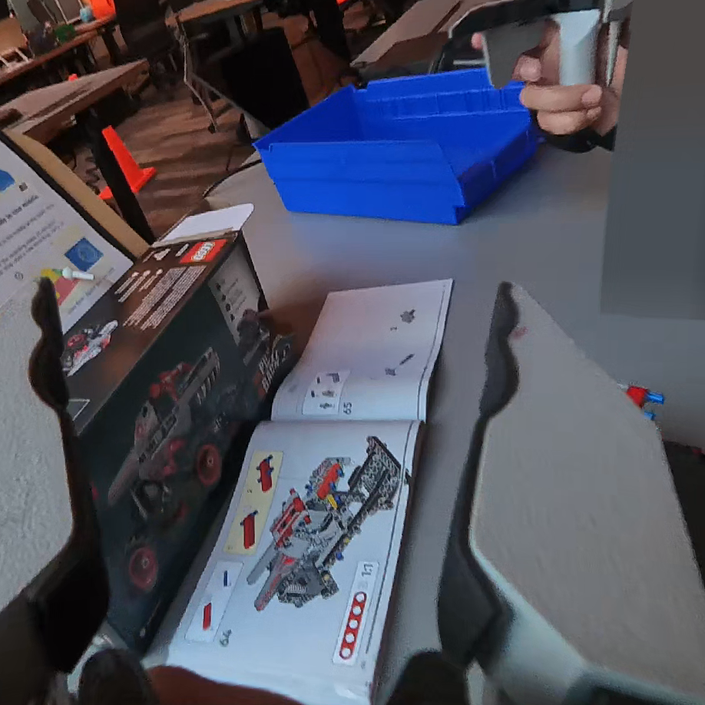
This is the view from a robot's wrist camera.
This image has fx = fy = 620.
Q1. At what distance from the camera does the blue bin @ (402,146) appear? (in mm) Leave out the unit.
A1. 641

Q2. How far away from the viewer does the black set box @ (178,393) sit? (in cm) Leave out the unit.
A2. 39.6

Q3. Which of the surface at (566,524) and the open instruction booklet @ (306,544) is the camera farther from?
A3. open instruction booklet @ (306,544)

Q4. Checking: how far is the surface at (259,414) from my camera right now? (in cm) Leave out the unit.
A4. 49.9

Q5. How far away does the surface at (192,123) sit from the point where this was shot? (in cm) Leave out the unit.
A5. 424.1

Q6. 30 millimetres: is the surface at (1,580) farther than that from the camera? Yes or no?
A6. Yes

